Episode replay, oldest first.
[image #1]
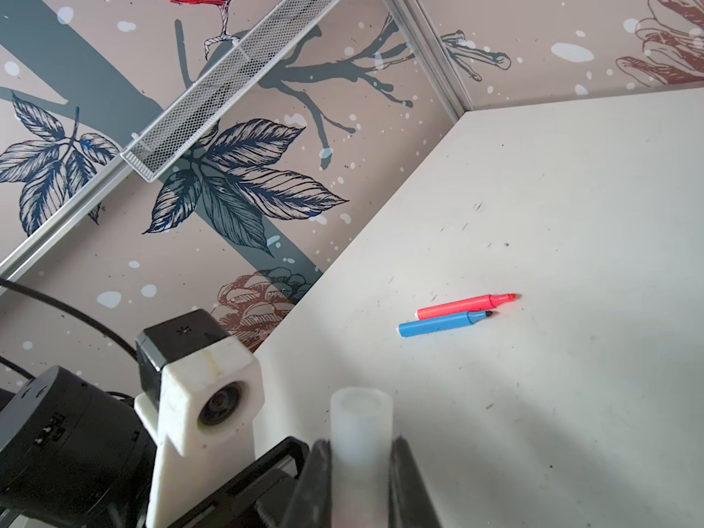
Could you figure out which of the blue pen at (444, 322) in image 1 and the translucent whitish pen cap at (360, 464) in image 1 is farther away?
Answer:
the blue pen
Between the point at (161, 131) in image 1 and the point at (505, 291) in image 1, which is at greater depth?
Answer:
the point at (161, 131) in image 1
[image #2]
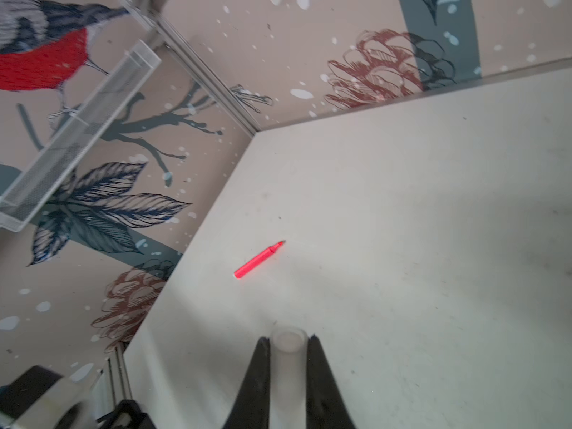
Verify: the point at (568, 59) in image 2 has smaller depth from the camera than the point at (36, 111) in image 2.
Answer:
yes
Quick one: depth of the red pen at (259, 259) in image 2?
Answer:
around 460mm
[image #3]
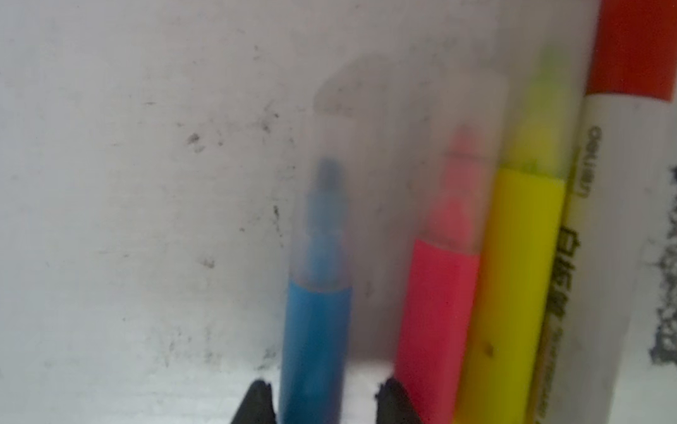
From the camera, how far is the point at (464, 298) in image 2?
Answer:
around 240mm
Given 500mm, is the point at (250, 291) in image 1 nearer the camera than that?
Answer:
no
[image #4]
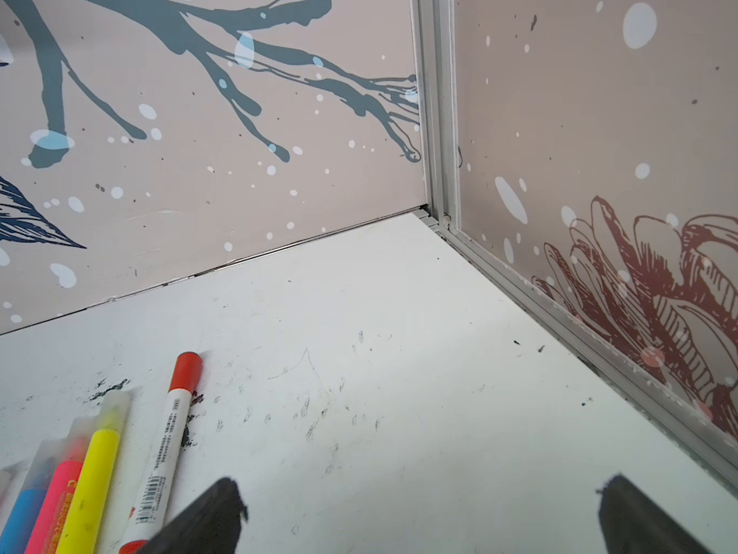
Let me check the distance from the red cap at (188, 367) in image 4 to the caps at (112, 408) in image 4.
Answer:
around 52mm
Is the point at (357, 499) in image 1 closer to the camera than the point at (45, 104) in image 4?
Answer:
yes
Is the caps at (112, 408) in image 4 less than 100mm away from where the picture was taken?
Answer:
no
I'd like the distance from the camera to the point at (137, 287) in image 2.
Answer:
around 699mm
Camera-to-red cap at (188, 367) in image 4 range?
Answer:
around 312mm
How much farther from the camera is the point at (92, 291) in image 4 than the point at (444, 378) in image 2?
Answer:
248mm
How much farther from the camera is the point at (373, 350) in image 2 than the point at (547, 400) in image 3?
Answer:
170mm
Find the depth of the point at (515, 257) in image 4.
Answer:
around 414mm
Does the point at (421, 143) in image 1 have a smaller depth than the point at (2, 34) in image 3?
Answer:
no
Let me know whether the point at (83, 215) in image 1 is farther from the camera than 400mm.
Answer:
yes
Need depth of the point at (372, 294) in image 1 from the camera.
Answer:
around 570mm
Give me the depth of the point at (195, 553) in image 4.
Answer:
around 81mm
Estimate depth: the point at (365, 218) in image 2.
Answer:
around 360mm
